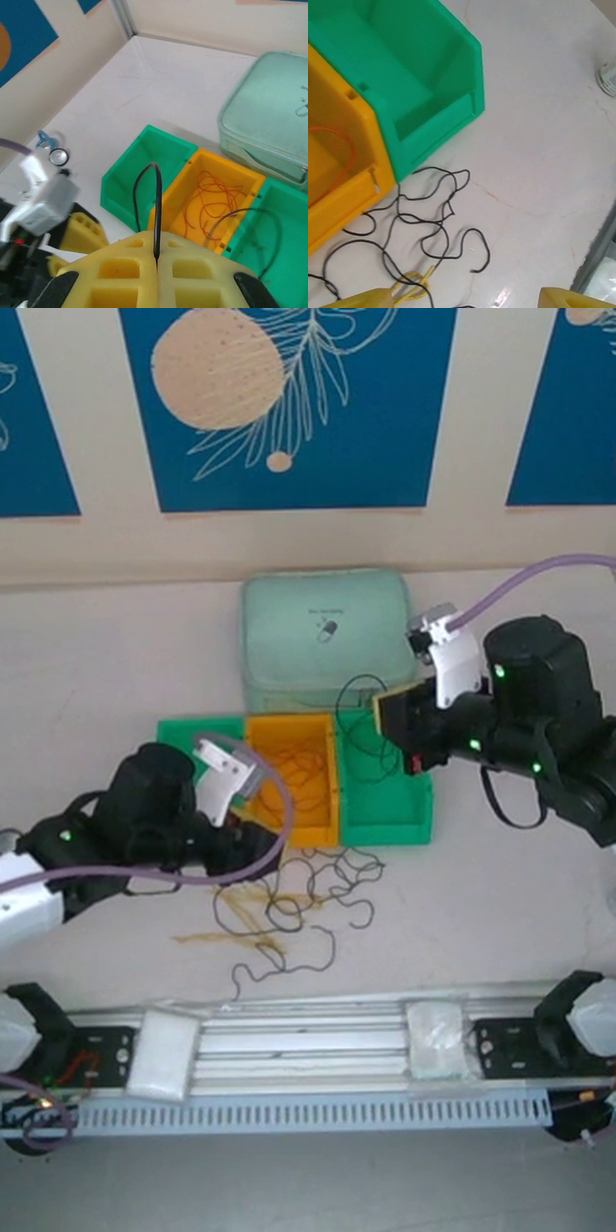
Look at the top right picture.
Measure how far the orange bin seen at 370,161 is from the gripper's fingertips. In cm, please. Use a full sentence.
The gap from the gripper tips to the orange bin seen at 370,161 is around 15.8 cm.

